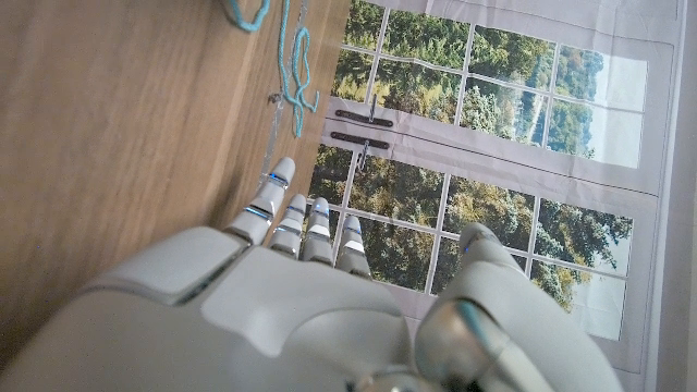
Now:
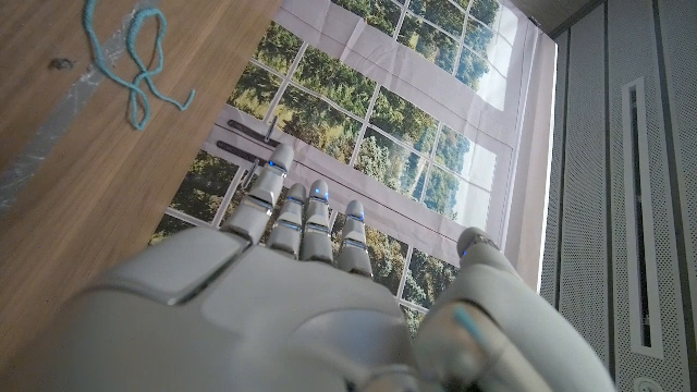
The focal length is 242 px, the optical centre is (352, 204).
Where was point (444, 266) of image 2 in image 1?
[584, 213]
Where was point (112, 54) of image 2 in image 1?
[287, 79]
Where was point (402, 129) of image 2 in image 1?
[508, 67]
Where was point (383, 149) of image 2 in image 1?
[490, 97]
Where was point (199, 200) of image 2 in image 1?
[328, 188]
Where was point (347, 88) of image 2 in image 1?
[439, 42]
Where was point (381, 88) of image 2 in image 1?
[476, 28]
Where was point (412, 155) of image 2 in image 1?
[525, 94]
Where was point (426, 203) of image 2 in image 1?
[550, 145]
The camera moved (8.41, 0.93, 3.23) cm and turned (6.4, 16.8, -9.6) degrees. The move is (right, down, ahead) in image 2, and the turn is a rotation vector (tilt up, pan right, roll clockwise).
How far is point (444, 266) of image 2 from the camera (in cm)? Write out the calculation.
Match in image 1: (584, 213)
Lens distortion: small
Corrected for the turn = (584, 213) rotated by (-6.4, -16.8, 9.6) degrees = (472, 263)
Shift in x = 472 − 444 = 28 px
Pixels from centre = 472 − 352 = 120 px
Depth = (focal length × move right − pixels from centre × move ahead) ÷ shift = (242 × 8.41 − 120 × 3.23) ÷ 28 = (2035.22 − 387.6) ÷ 28 = 1647.62 ÷ 28 = 58.8 cm
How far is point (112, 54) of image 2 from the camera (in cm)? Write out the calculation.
Match in image 1: (287, 79)
Lens distortion: small, but non-square pixels can throw off triangulation
Depth by eye ≈ 20.8 cm
